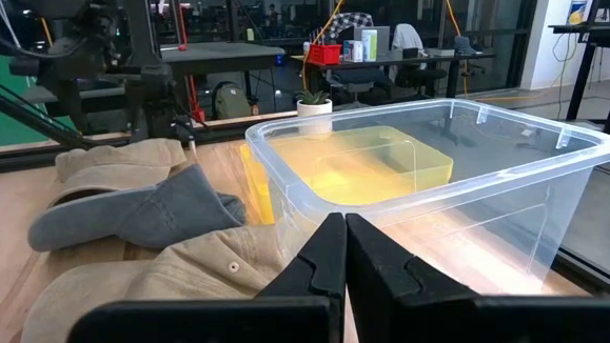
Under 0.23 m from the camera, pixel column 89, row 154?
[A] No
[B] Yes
[A]

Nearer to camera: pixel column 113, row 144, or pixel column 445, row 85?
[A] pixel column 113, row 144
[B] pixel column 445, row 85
[A]

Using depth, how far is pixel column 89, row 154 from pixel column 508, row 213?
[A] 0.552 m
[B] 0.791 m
[A]

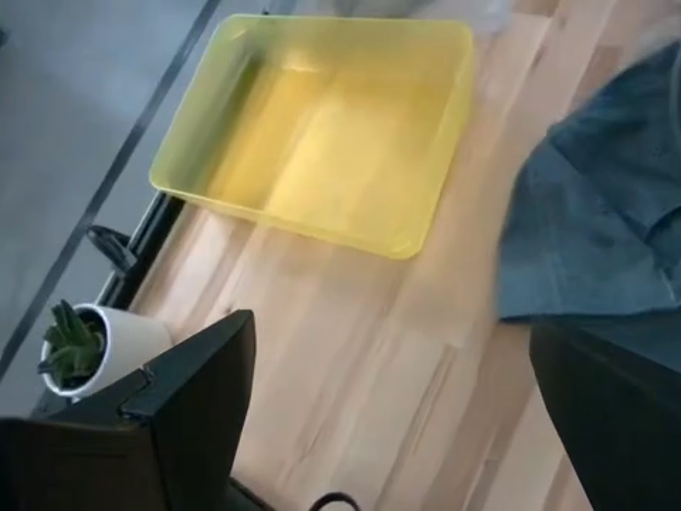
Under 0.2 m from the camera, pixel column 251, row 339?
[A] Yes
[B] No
[A]

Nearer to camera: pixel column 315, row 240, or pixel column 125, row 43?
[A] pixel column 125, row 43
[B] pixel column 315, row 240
[B]

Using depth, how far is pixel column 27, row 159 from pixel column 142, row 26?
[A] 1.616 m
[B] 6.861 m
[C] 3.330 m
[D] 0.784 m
[D]

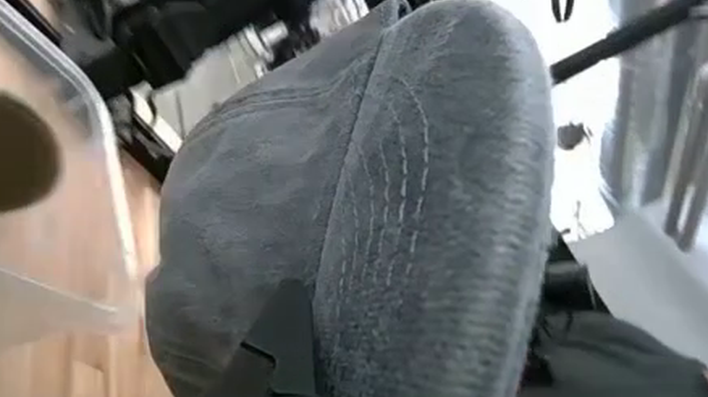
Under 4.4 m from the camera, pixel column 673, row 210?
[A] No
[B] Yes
[B]

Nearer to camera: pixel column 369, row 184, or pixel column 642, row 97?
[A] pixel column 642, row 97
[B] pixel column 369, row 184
[B]

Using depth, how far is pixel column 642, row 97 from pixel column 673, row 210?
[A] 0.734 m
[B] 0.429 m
[A]

